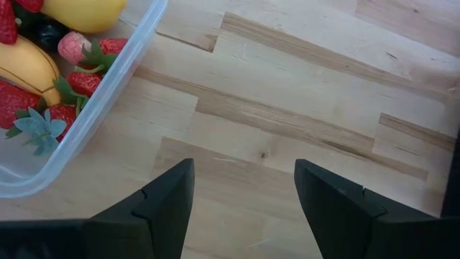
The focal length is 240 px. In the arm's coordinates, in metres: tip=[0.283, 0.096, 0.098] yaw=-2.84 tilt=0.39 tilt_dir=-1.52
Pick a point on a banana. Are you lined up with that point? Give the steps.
Banana: pixel (29, 69)
Spot straight below the gripper: (228, 151)
Gap right in the image ≈ -0.148 m
Gap up in the image ≈ 0.063 m
Image right, in the arm's axes = (cos(yaw), sin(yaw)) = (cos(-2.84), sin(-2.84)) = (-0.955, -0.297)
Image up, in the arm's axes = (-sin(yaw), cos(yaw)) = (0.297, -0.955)
Move = gap right · image right + gap up · image up = -0.148 · (-0.955, -0.297) + 0.063 · (0.297, -0.955) = (0.160, -0.016) m
Target = tip + move = (0.283, 0.096) + (0.160, -0.016) = (0.443, 0.080) m
Distance to move = √(0.160² + (-0.016)²) = 0.161 m
Lined up (within 0.02 m)? 0.161 ≥ 0.02, so no
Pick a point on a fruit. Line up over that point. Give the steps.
Fruit: pixel (88, 16)
Spot straight below the gripper: (228, 151)
Gap right in the image ≈ -0.110 m
Gap up in the image ≈ 0.104 m
Image right, in the arm's axes = (cos(yaw), sin(yaw)) = (cos(-2.84), sin(-2.84)) = (-0.955, -0.297)
Image up, in the arm's axes = (-sin(yaw), cos(yaw)) = (0.297, -0.955)
Move = gap right · image right + gap up · image up = -0.110 · (-0.955, -0.297) + 0.104 · (0.297, -0.955) = (0.136, -0.067) m
Target = tip + move = (0.283, 0.096) + (0.136, -0.067) = (0.419, 0.029) m
Distance to move = √(0.136² + (-0.067)²) = 0.152 m
Lined up already (within 0.02 m)? 0.152 ≥ 0.02, so no
